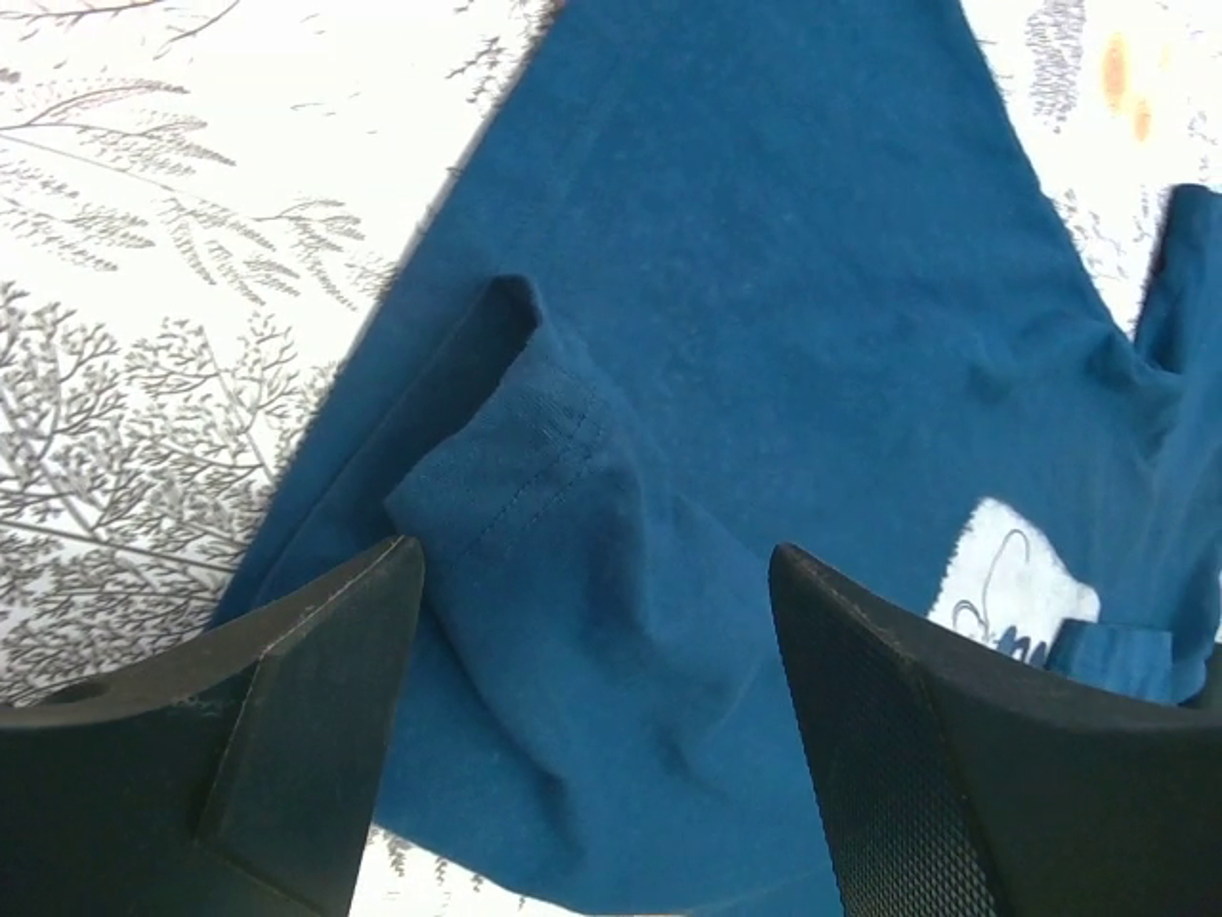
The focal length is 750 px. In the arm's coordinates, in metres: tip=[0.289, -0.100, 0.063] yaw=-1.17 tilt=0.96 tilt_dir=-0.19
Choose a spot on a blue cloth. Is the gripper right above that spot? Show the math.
Blue cloth: pixel (791, 310)
Spot straight below the gripper: (508, 529)
Error right in the image ≈ 0.107 m
Error up in the image ≈ 0.056 m
Image right, in the arm's axes = (cos(yaw), sin(yaw)) = (cos(-1.17), sin(-1.17)) = (0.390, -0.921)
Image up, in the arm's axes = (-sin(yaw), cos(yaw)) = (0.921, 0.390)
Move = error right × image right + error up × image up = 0.107 × (0.390, -0.921) + 0.056 × (0.921, 0.390) = (0.093, -0.077) m
Target = tip + move = (0.289, -0.100) + (0.093, -0.077) = (0.382, -0.177) m
Distance to move = √(0.093² + (-0.077)²) = 0.121 m
Lined up (within 0.02 m)? 0.121 ≥ 0.02, so no
